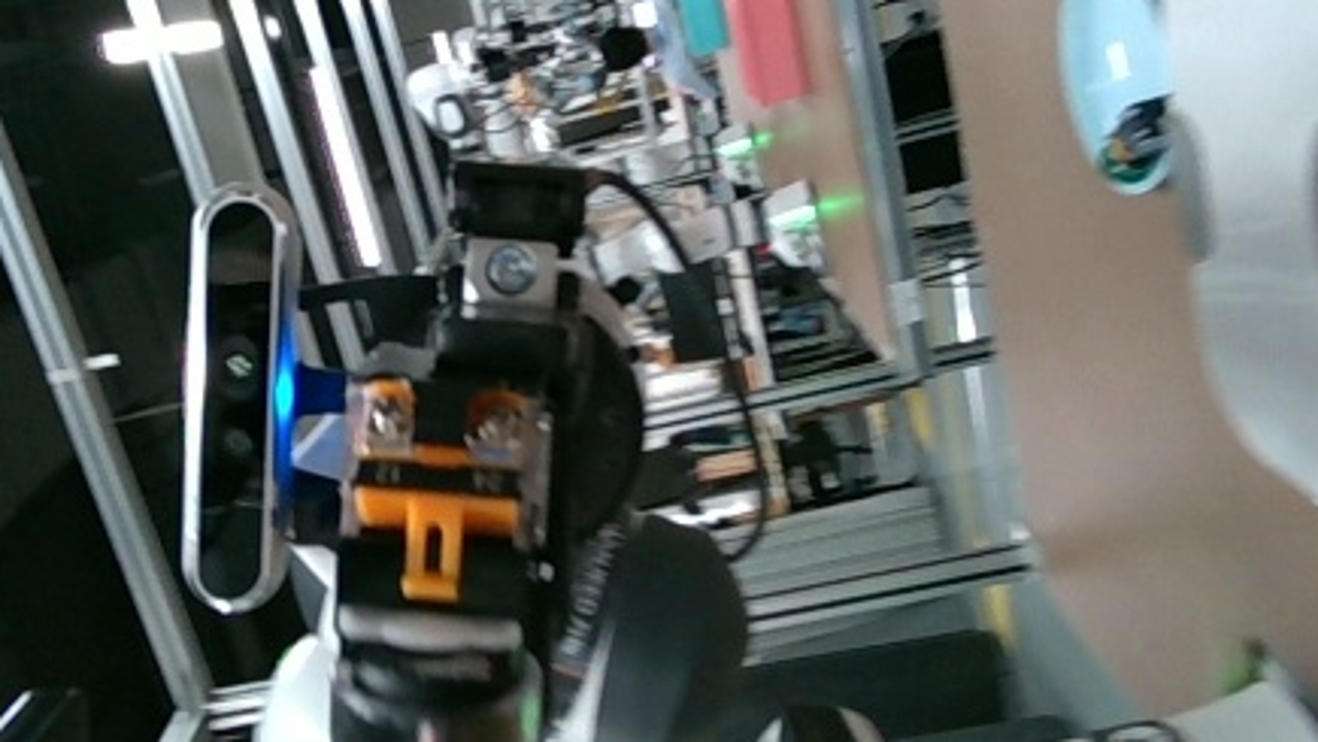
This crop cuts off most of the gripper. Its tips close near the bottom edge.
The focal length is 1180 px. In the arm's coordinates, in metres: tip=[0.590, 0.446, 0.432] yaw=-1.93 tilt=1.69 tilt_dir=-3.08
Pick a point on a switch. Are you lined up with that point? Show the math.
Switch: at (431, 531)
Going straight down, the gripper lands: right of the image
Gap right in the image: about 0.055 m (as if seen from straight overhead; perspective puts the point's pixel left of the landing spot)
Gap up in the image: about -0.104 m
Image right, in the arm's axes = (cos(yaw), sin(yaw)) = (cos(-1.93), sin(-1.93)) = (-0.352, -0.936)
Image up, in the arm's axes = (-sin(yaw), cos(yaw)) = (0.936, -0.352)
Move = gap right * image right + gap up * image up = 0.055 * (-0.352, -0.936) + (-0.104) * (0.936, -0.352) = (-0.117, -0.015) m
New position = tip + move = (0.590, 0.446) + (-0.117, -0.015) = (0.473, 0.431) m
Length of the move = sqrt((-0.117)^2 + (-0.015)^2) = 0.118 m
Lined up (within 0.02 m)? 0.118 >= 0.02, so no
